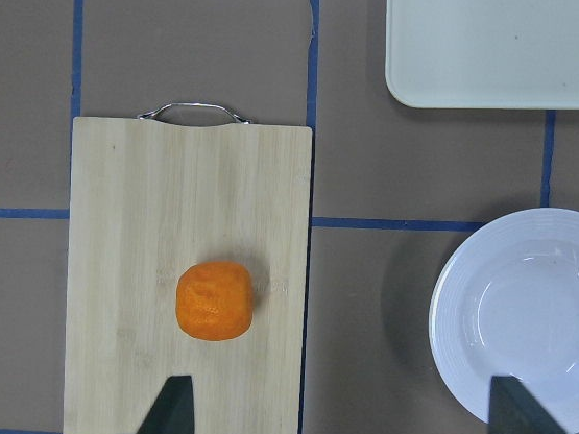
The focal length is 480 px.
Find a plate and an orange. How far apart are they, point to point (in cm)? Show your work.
Plate: at (527, 299), depth ≈ 49.1 cm
Orange: at (214, 291), depth ≈ 43.4 cm
Difference in the image plane ≈ 31.0 cm
Depth difference = 49.1 - 43.4 = 5.7 cm
Straight-line distance = √(difference in the image plane² + depth difference²) = √(31.0² + 5.7²) = 31.5 cm
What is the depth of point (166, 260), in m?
0.494
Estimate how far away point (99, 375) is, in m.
0.500
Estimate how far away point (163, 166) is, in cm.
49.1
